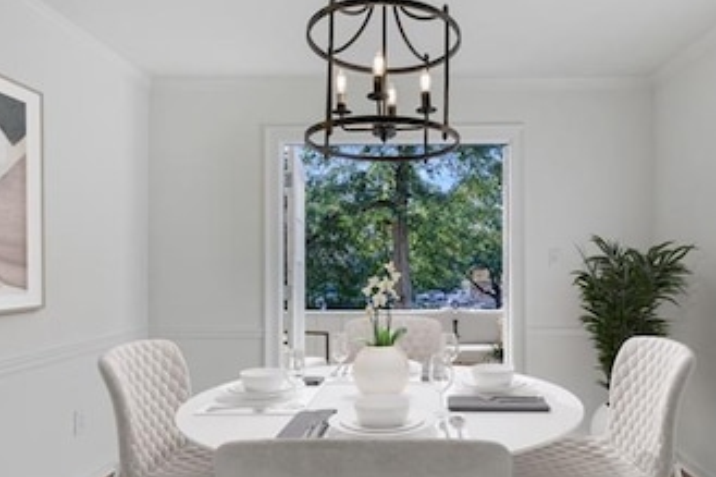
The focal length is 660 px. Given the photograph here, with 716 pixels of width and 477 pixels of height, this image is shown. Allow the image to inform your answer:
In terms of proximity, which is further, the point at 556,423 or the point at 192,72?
the point at 192,72

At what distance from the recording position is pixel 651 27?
3241 mm

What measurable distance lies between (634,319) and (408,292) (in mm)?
4848

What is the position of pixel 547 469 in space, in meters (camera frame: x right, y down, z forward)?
(0.59, 0.72, 1.98)

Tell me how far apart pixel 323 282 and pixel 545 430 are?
6.76m

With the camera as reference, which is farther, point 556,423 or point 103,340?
point 103,340

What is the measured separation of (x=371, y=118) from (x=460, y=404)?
87cm

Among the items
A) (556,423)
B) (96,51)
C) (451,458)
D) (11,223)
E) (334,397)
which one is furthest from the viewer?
(96,51)

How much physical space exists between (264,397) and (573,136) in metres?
2.92

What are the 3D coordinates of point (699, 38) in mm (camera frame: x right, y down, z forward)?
(1791, -1043, 3358)

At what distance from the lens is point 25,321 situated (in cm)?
302

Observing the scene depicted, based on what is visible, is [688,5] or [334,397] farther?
[688,5]

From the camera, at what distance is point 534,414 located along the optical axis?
1826mm

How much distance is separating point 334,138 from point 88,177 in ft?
5.47

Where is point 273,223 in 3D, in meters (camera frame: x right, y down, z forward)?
(-0.52, -0.09, 4.24)

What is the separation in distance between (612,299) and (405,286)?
482 cm

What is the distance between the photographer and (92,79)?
3647 millimetres

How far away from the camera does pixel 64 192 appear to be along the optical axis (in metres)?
3.37

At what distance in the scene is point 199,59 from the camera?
3.95 metres

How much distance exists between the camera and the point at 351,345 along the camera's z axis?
235 centimetres

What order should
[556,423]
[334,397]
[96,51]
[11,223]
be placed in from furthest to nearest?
[96,51], [11,223], [334,397], [556,423]

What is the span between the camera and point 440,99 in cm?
394

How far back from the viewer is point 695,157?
3477 millimetres
